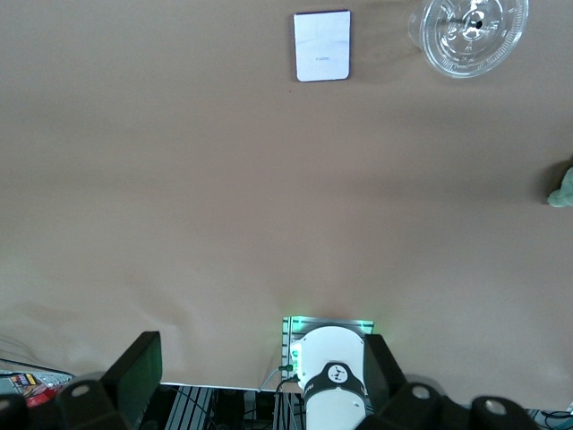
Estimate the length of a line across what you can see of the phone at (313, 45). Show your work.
Real span ≈ 7.8 cm
Edge pixels: (294, 47), (350, 44)
Apparent span = √((350 − 294)² + (47 − 44)²) = 56 px
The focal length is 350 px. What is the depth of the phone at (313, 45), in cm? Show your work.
Depth = focal length × real span / apparent span = 350 × 7.8 / 56 = 48.8 cm
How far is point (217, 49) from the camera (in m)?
0.493
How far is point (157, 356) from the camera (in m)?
0.147
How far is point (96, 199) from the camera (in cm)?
62.7
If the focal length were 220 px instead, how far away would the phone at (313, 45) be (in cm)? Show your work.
Depth = focal length × real span / apparent span = 220 × 7.8 / 56 = 30.6 cm
